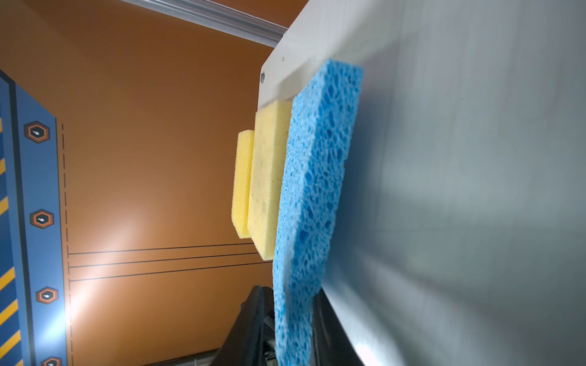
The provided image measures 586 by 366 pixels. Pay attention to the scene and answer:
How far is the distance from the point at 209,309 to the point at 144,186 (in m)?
0.44

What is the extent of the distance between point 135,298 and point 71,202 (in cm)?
30.9

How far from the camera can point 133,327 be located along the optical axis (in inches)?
24.59

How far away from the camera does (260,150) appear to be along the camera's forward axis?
0.607 ft

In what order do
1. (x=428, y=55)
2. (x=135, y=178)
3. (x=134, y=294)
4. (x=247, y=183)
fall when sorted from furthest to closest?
(x=134, y=294) > (x=135, y=178) > (x=247, y=183) > (x=428, y=55)

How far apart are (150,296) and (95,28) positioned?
2.248 feet

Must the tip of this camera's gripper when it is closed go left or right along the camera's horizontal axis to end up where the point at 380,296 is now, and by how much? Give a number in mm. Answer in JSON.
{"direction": "right", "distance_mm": 38}

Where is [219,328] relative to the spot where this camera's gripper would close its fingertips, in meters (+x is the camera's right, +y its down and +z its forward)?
(-0.236, 0.449, 0.632)

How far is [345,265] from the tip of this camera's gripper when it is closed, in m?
0.03

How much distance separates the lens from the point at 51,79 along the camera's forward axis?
18.47 inches

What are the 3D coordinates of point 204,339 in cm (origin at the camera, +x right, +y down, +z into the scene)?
(-28.3, 53.1, 71.6)

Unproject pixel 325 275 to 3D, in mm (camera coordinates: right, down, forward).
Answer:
(23, 53, 119)

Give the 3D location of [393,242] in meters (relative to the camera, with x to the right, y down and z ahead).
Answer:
(0.040, 0.023, 0.077)

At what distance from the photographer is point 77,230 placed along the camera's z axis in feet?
1.75

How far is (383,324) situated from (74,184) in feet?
2.36

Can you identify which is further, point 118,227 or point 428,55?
point 118,227

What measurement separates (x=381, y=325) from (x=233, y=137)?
0.61 m

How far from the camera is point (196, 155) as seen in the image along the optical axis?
1.984ft

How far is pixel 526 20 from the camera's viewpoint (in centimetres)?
4.6

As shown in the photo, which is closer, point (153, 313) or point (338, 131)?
point (338, 131)

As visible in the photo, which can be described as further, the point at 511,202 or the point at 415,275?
the point at 415,275

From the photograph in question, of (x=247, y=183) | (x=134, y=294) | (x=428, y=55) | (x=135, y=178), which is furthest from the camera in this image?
(x=134, y=294)

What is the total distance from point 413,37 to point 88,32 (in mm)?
703

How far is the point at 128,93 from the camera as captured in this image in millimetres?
524

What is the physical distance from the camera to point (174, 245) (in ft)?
2.05

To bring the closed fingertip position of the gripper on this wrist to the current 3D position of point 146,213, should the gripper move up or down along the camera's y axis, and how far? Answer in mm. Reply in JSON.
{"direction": "down", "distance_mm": 45}

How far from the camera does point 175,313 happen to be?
2.174 feet
